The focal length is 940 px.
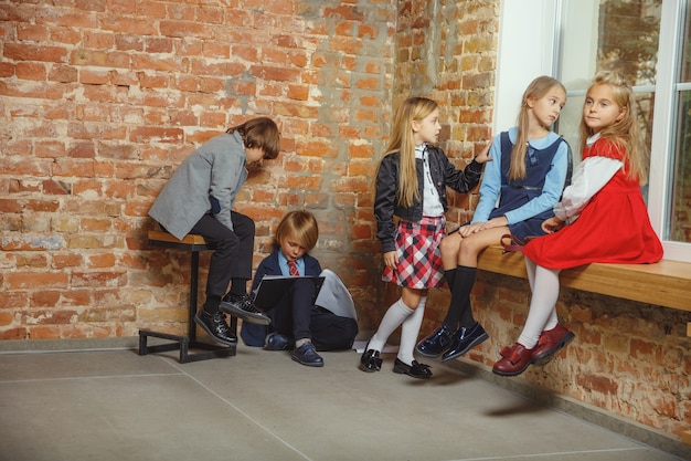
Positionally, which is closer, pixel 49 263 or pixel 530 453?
pixel 530 453

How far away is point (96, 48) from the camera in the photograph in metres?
5.07

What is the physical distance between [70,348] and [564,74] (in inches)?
117

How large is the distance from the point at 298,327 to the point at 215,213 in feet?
2.49

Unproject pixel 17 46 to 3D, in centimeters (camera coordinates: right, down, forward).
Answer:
(-171, -95, 490)

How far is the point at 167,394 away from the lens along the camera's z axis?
13.8ft

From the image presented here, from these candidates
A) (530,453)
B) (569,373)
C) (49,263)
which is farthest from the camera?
(49,263)

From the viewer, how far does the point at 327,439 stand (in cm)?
360

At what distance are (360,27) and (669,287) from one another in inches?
113

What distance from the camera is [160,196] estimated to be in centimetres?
496

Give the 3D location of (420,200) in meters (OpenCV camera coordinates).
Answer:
(0.37, -0.15, 4.65)

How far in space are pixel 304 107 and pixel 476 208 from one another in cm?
139

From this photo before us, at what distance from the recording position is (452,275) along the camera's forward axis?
4348 millimetres

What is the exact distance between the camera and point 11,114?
493cm

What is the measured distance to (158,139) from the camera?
5.23m

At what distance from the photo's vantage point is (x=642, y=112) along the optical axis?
4.05 meters

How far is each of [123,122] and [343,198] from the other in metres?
1.39

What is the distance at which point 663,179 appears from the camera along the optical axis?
3.96 m

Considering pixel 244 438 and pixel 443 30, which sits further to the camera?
pixel 443 30

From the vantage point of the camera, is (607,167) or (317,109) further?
(317,109)

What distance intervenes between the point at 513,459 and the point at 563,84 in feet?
6.54

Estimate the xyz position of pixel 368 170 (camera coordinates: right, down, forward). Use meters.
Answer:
(0.14, -0.37, 5.77)

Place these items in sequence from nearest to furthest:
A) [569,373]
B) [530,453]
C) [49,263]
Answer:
[530,453], [569,373], [49,263]
